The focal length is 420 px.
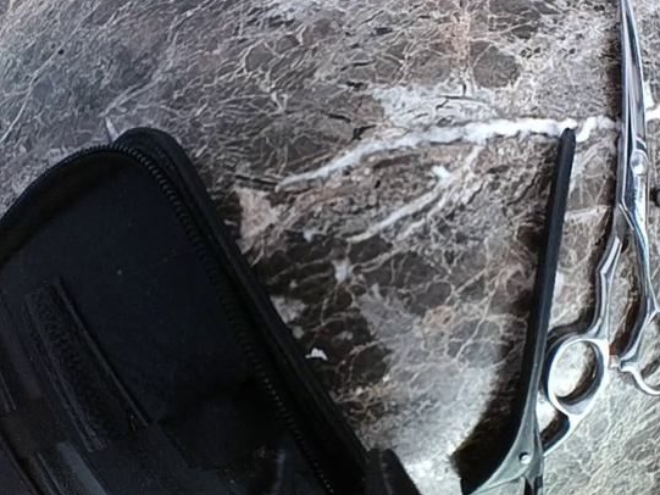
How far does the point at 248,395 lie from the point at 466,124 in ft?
0.329

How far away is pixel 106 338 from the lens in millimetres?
113

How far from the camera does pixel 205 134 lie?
0.393 feet

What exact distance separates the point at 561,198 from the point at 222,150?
10.1cm

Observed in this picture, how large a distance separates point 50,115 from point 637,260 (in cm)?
20.7

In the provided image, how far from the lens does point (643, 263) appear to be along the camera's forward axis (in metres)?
0.107

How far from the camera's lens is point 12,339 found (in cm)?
11.6

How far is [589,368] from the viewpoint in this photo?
0.371 feet

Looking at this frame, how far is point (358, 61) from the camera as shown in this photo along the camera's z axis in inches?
4.60

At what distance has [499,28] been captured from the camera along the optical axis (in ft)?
0.374

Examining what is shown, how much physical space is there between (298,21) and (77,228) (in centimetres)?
9.4

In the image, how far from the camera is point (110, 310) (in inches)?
4.43

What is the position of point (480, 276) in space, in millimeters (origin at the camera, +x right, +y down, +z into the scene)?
(43, 8, 115)

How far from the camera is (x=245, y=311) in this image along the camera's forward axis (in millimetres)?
111

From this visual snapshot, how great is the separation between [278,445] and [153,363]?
0.145 ft

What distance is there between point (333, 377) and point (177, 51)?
0.114 m

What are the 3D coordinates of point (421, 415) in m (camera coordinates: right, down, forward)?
(0.027, 0.050, 0.117)

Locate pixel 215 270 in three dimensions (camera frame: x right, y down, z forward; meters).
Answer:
(-0.031, 0.006, 0.111)
